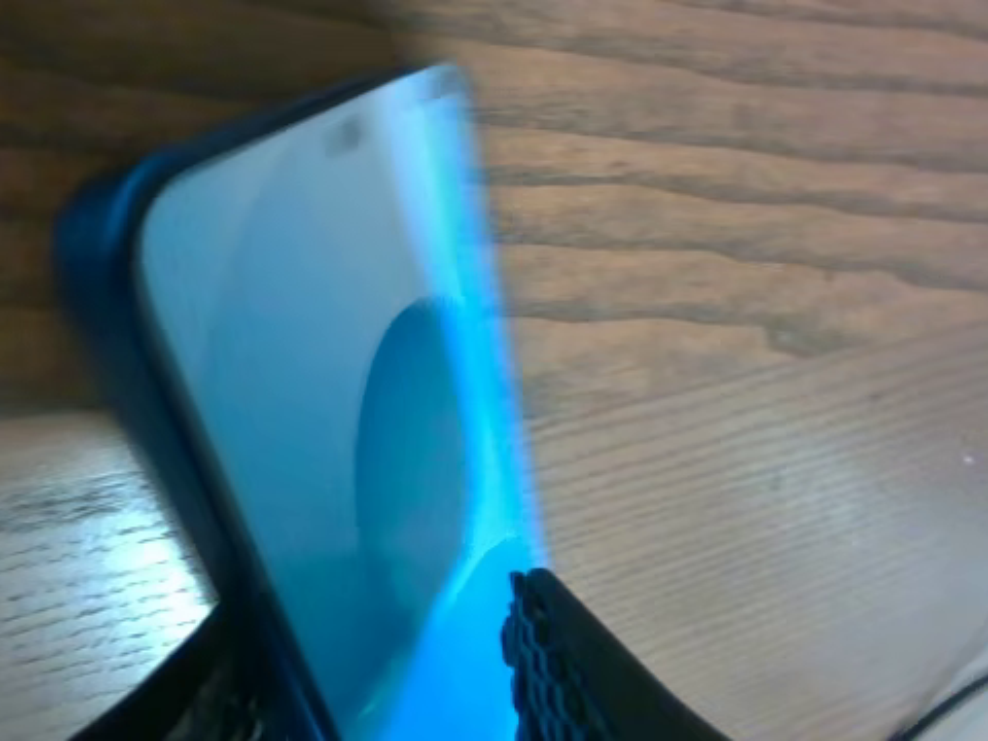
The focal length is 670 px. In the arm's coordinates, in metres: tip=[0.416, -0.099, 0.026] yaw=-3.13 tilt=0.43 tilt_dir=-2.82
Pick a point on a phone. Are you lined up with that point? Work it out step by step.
Phone: pixel (278, 274)
Where the gripper would land: (343, 535)
Offset right in the picture ≈ -0.007 m
Offset up in the picture ≈ 0.044 m
Picture right, in the arm's axes = (cos(yaw), sin(yaw)) = (cos(-3.13), sin(-3.13)) = (-1.000, -0.012)
Picture up, in the arm's axes = (-sin(yaw), cos(yaw)) = (0.012, -1.000)
Move = offset right × picture right + offset up × picture up = -0.007 × (-1.000, -0.012) + 0.044 × (0.012, -1.000) = (0.008, -0.044) m
New position = tip + move = (0.416, -0.099) + (0.008, -0.044) = (0.424, -0.143) m
Length of the move = √(0.008² + (-0.044)²) = 0.045 m
Lined up (within 0.02 m)? 0.045 ≥ 0.02, so no
